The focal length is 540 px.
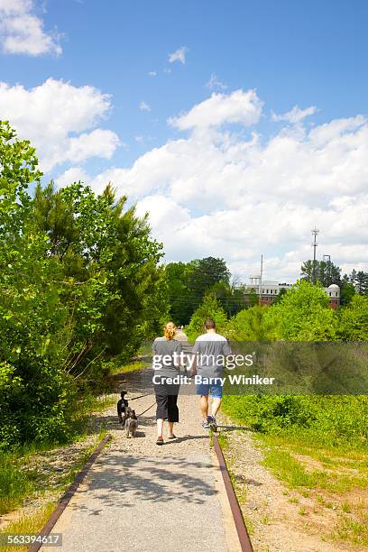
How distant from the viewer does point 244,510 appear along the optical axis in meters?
6.52

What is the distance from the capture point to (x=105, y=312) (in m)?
18.7

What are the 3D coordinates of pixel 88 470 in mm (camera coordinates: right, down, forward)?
(-1408, 2877, 7953)

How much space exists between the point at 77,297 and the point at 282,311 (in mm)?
20443

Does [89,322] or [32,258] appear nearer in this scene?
[32,258]

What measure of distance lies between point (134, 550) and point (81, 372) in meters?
11.5

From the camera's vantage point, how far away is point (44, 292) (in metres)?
6.20

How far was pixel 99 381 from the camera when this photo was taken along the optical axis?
17.8 m

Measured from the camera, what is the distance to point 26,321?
686 cm

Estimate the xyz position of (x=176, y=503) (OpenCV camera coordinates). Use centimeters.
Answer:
(-9, 273, 643)

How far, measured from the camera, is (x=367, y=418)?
13766 millimetres

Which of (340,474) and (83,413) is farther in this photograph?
(83,413)

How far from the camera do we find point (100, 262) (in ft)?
56.4

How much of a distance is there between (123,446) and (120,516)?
3.66 m

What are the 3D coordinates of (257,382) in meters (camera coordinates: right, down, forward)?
(1.92, 2.80, 14.07)

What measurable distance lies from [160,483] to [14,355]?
8.62 ft

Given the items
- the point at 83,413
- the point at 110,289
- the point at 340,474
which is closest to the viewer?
the point at 340,474

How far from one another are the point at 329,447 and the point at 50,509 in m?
6.86

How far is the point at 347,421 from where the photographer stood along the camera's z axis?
13.3 metres

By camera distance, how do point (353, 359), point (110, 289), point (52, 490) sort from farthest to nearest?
point (353, 359), point (110, 289), point (52, 490)

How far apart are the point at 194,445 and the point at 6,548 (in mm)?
4949

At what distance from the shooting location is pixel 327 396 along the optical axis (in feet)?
62.7

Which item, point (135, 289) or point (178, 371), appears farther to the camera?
point (135, 289)
